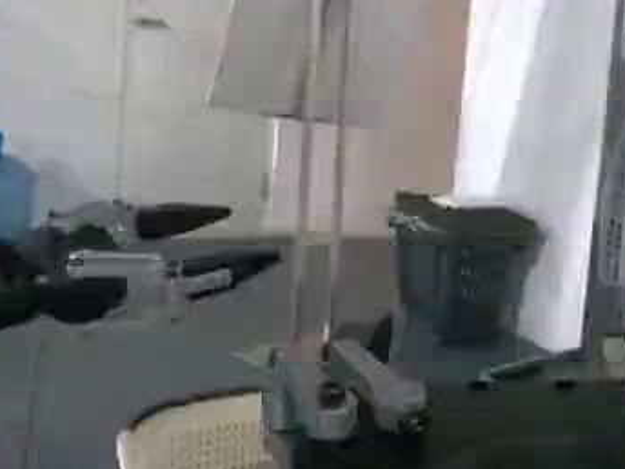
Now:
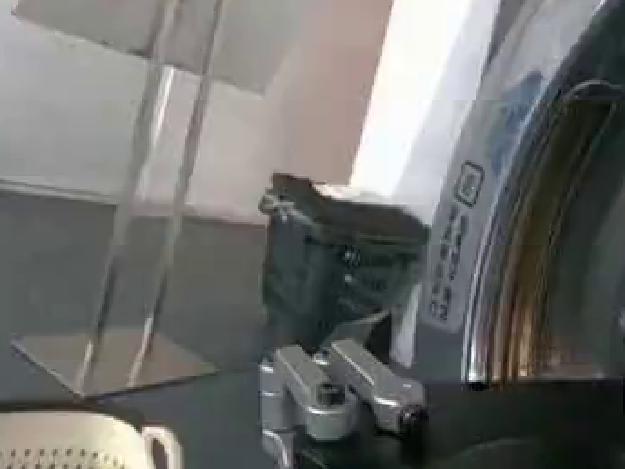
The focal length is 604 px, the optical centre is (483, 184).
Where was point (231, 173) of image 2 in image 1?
[343, 195]
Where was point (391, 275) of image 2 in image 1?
[508, 265]
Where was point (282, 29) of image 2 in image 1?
[390, 75]
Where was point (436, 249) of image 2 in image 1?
[603, 247]
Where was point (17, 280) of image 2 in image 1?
[211, 309]
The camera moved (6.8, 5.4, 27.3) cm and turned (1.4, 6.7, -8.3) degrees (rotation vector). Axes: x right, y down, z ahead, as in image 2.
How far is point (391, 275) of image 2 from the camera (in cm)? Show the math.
Same point in image 1: (508, 265)
Lens distortion: small
Without the rotation = (508, 265) rotated by (-1.4, -6.7, 8.3) degrees = (424, 278)
Parallax in x = 424 - 391 = 33 px
Pixels from centre = 424 - 483 = -59 px
Depth = (focal length * move right - pixels from centre * move ahead) / parallax = (604 * 6.8 - (-59) * 27.3) / 33 = (4107.2 - (-1610.7)) / 33 = 5717.9 / 33 = 173.3 cm
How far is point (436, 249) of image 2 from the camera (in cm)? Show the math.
Same point in image 1: (603, 247)
Lens distortion: small
Without the rotation = (603, 247) rotated by (-1.4, -6.7, 8.3) degrees = (520, 272)
Parallax in x = 520 - 436 = 84 px
Pixels from centre = 520 - 483 = 37 px
Depth = (focal length * move right - pixels from centre * move ahead) / parallax = (604 * 6.8 - 37 * 27.3) / 84 = (4107.2 - 1010.1) / 84 = 3097.1 / 84 = 36.9 cm
